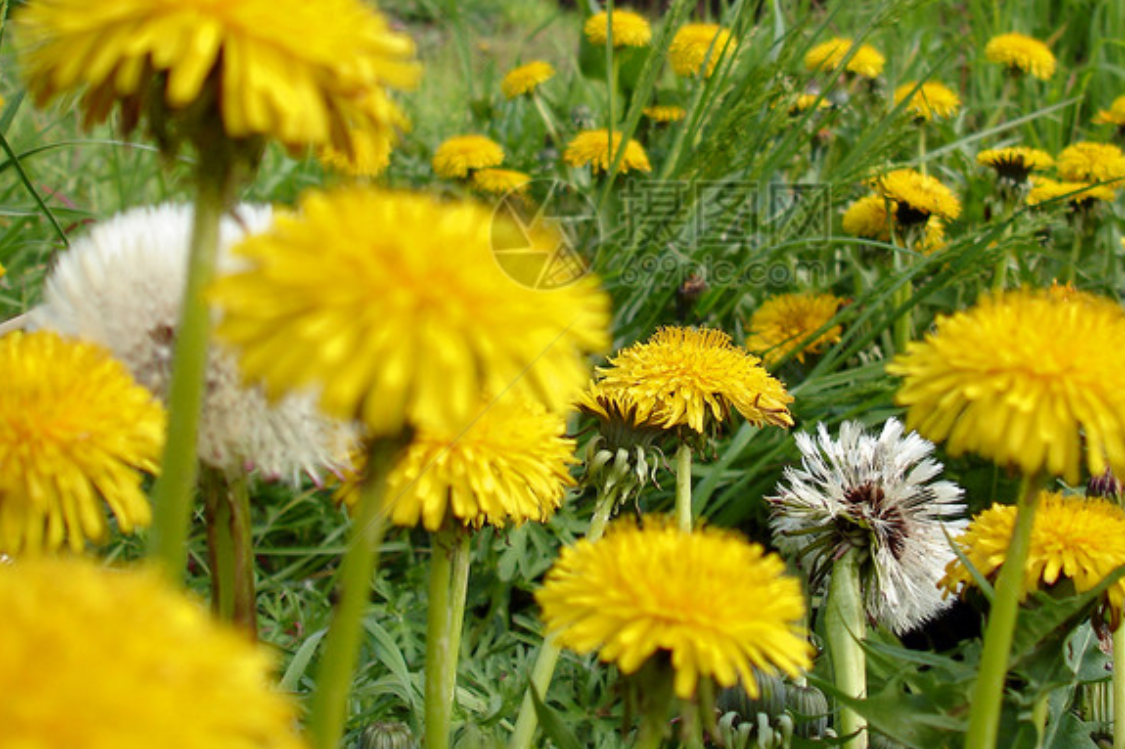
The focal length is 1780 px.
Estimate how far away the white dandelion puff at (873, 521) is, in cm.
36.4
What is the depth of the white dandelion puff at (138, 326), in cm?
29.1
